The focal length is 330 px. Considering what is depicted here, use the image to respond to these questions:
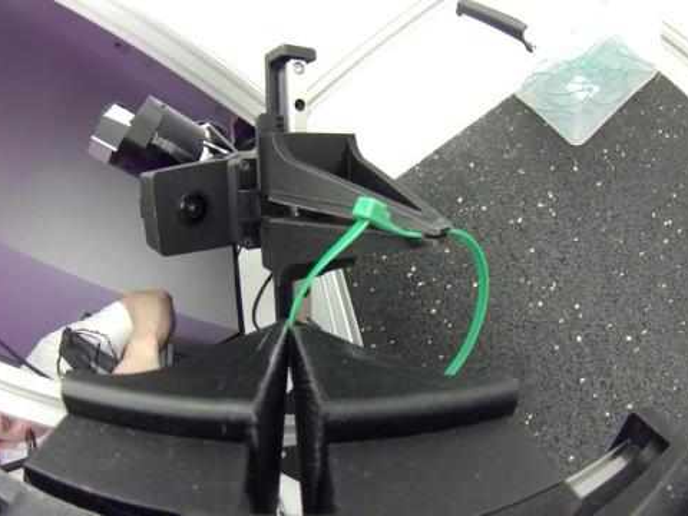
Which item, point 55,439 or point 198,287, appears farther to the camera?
point 198,287

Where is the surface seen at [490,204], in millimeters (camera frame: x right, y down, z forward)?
(182, -63, 368)

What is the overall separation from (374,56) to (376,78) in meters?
0.09

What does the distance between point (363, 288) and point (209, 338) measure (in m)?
1.55

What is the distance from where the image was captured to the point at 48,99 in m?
1.16

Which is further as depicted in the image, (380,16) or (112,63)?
(112,63)

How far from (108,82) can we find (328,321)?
2541mm

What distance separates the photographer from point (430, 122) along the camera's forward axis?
18.74 inches

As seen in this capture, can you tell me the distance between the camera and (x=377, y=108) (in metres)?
0.57

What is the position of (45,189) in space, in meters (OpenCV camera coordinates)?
(-1.421, -0.317, 1.049)

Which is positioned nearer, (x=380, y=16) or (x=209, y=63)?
(x=209, y=63)

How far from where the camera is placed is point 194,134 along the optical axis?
7.83 inches

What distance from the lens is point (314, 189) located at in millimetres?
125

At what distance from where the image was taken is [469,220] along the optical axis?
380 millimetres

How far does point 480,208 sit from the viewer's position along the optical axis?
0.38 metres

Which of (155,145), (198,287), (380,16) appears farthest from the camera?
(198,287)

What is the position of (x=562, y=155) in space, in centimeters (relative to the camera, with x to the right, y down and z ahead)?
(27.5, -11.8, 32.1)

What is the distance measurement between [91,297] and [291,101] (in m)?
1.51

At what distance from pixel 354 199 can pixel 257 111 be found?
663 millimetres

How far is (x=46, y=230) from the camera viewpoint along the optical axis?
1.00 metres

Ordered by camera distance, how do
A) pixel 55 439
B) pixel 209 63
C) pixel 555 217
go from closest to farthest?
pixel 55 439 < pixel 555 217 < pixel 209 63

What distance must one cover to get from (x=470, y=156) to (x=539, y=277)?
189 mm

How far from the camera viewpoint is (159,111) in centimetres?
16.9
